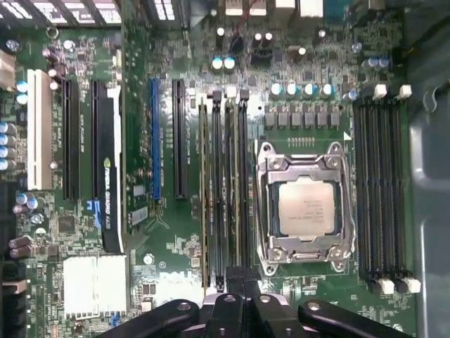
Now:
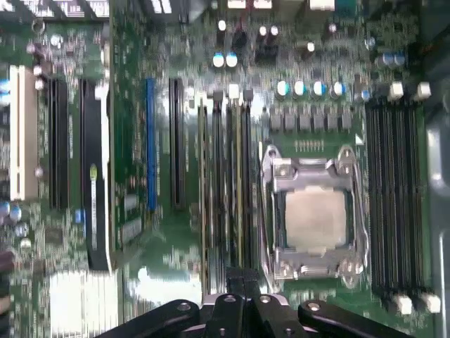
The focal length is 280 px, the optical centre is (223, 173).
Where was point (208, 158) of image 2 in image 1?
[208, 153]
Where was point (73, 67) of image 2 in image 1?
[84, 68]
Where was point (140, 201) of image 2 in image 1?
[146, 191]
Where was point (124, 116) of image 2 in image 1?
[133, 113]
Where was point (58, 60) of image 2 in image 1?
[70, 62]
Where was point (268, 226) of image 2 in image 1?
[263, 214]
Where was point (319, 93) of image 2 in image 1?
[310, 93]
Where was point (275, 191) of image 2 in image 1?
[270, 182]
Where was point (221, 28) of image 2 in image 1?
[219, 33]
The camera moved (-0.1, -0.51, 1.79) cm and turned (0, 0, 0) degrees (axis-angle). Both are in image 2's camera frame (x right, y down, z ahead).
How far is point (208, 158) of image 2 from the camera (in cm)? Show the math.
In image 1: (208, 153)
Lens distortion: small
Corrected for the turn = (208, 153) rotated by (0, 0, 0) degrees = (208, 153)
Shift in y = 153 - 158 = -5 px, too small to triangulate
Depth by eye: about 19.9 cm
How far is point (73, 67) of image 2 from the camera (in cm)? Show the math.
In image 1: (84, 68)
Lens distortion: small
Corrected for the turn = (84, 68) rotated by (0, 0, 0) degrees = (84, 68)
Shift in x = 84 - 73 = 11 px
Pixels from centre = 84 - 223 = -139 px
Depth = (focal length * move right - pixels from centre * move ahead) / shift = (280 * (-0.1) - (-139) * 1.79) / 11 = (-28 - (-248.81)) / 11 = 220.81 / 11 = 20.1 cm
